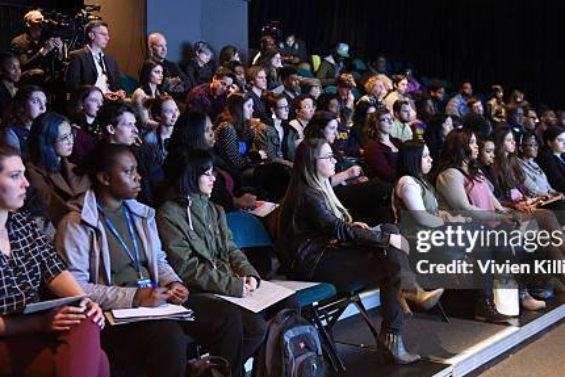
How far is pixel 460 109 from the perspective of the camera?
9381mm

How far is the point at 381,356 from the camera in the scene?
3772mm

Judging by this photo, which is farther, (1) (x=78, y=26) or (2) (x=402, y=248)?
(1) (x=78, y=26)

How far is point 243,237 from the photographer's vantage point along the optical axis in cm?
383

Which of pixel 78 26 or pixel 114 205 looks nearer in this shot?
pixel 114 205

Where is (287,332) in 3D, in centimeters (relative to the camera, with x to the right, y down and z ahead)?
(2, 57, 306)

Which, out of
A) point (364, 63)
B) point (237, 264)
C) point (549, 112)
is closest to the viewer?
point (237, 264)

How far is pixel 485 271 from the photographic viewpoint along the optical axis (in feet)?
15.2

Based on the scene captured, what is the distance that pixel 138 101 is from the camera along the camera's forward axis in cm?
556

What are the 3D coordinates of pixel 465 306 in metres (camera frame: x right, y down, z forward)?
(1.16, 0.75, 4.86)

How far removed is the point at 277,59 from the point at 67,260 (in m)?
5.45

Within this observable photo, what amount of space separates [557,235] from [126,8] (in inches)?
175

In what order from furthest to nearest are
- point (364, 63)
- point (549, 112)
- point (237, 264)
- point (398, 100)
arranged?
point (364, 63) → point (549, 112) → point (398, 100) → point (237, 264)

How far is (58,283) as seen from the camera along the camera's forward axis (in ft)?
8.45

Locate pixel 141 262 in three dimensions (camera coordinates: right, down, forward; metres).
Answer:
(-0.53, 0.28, 2.96)

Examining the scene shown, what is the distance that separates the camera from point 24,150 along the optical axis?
397cm

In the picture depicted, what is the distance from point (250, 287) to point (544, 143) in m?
4.18

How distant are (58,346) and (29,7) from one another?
6.07 metres

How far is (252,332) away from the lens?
9.91 feet

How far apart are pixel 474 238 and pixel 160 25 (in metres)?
4.01

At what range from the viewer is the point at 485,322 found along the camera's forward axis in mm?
4582

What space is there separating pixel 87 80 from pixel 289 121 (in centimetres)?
166
